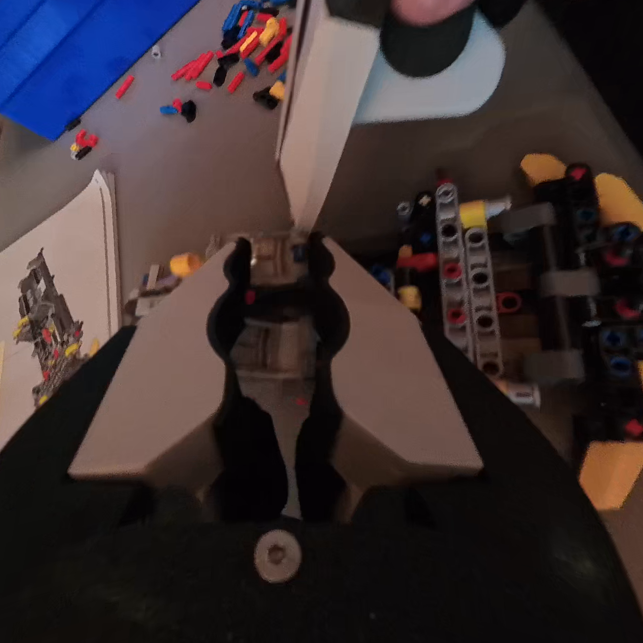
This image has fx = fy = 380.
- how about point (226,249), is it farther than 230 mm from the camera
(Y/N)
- N
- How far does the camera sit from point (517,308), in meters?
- I'd say 0.140 m.
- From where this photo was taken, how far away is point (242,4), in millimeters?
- Around 265 mm.
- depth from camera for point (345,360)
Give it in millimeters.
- Close to 87 mm.
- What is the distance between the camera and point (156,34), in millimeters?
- Roughly 305 mm from the viewpoint.
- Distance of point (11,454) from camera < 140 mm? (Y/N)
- Y
